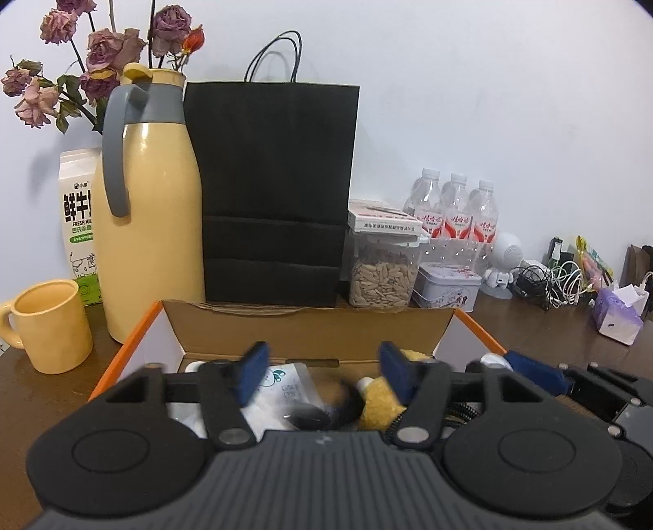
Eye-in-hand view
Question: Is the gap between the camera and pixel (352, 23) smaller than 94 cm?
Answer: Yes.

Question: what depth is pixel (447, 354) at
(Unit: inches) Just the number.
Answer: 12.7

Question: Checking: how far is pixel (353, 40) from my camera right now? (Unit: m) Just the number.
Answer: 0.426

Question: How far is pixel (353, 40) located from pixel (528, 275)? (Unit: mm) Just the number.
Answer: 596

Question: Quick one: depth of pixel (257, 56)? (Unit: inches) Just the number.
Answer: 16.4

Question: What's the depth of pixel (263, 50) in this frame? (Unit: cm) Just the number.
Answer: 41.2

